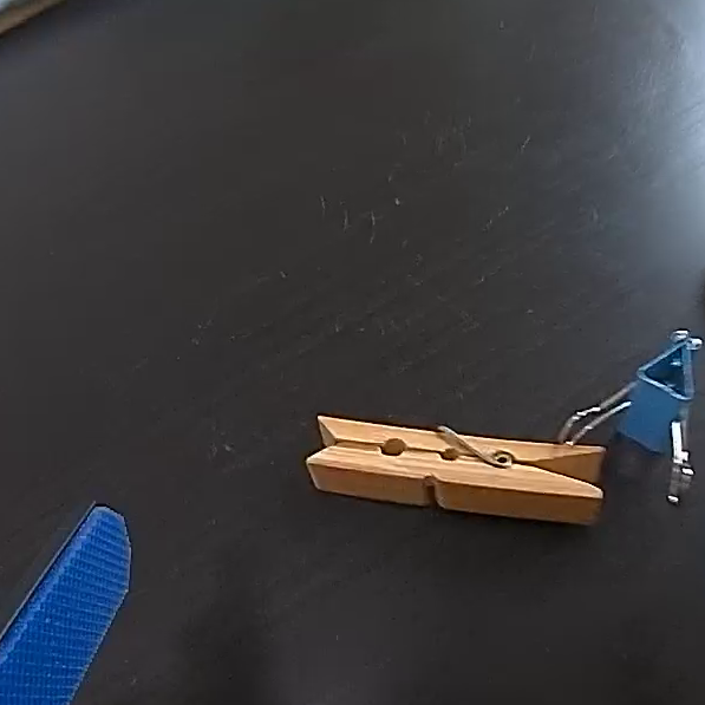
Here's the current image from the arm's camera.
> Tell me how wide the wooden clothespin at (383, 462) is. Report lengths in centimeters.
1.5cm.
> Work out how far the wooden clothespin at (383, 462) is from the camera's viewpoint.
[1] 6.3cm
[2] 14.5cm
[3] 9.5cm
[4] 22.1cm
[2] 14.5cm
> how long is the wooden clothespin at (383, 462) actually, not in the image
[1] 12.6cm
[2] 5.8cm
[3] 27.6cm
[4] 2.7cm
[2] 5.8cm
